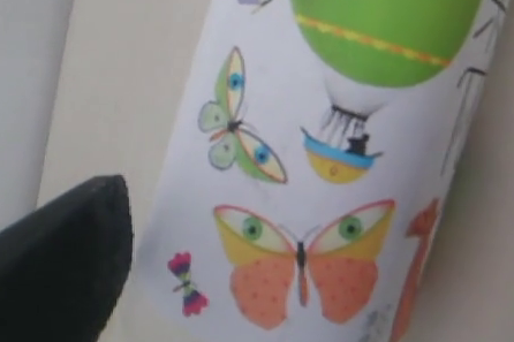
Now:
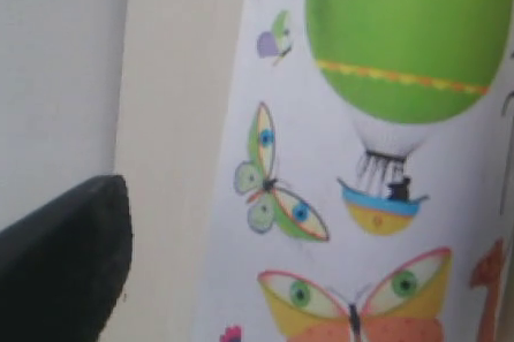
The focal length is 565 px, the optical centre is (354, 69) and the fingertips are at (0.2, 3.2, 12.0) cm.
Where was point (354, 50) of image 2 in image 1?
[334, 10]
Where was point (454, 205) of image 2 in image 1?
[404, 163]
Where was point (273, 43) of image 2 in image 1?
out of view
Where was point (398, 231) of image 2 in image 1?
[351, 181]
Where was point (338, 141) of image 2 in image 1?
[306, 93]
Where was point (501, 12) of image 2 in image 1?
out of view
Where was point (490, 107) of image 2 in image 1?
[449, 79]
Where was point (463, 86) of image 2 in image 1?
[430, 58]
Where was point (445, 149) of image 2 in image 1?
[405, 112]
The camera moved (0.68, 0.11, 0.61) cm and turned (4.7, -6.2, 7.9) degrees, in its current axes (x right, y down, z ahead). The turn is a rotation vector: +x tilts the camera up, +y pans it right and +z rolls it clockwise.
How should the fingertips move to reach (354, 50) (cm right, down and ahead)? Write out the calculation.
In image 1: (334, 10)
Lens distortion: small
Corrected for the turn = (334, 10) rotated by (-4.7, 6.2, -7.9) degrees = (390, 55)
Shift in x = 390 - 354 = 36 px
Pixels from centre = 390 - 354 = 36 px
Depth = (focal length * move right - pixels from centre * move ahead) / shift = (565 * 0.68 - 36 * 0.61) / 36 = (384.2 - 21.96) / 36 = 362.24 / 36 = 10.1 cm
Right of the camera = (x - centre x) * depth / focal length = (354 - 354) * 10.1 / 565 = 0.0 cm
Down from the camera = (y - centre y) * depth / focal length = (50 - 69) * 10.1 / 565 = -0.3 cm
Offset = (right, down, depth) - fingertips = (0.0, -0.3, 10.1) - (0.2, 3.2, 12.0) = (-0.2, -3.5, -1.9) cm
Between the fingers? no
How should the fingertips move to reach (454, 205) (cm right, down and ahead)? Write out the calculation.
In image 1: (404, 163)
Lens distortion: small
Corrected for the turn = (404, 163) rotated by (-4.7, 6.2, -7.9) degrees = (484, 201)
Shift in x = 484 - 454 = 30 px
Pixels from centre = 484 - 354 = 130 px
Depth = (focal length * move right - pixels from centre * move ahead) / shift = (565 * 0.68 - 130 * 0.61) / 30 = (384.2 - 79.3) / 30 = 304.9 / 30 = 10.2 cm
Right of the camera = (x - centre x) * depth / focal length = (454 - 354) * 10.2 / 565 = 1.8 cm
Down from the camera = (y - centre y) * depth / focal length = (205 - 69) * 10.2 / 565 = 2.5 cm
Offset = (right, down, depth) - fingertips = (1.8, 2.5, 10.2) - (0.2, 3.2, 12.0) = (1.6, -0.7, -1.8) cm
Between the fingers? maybe
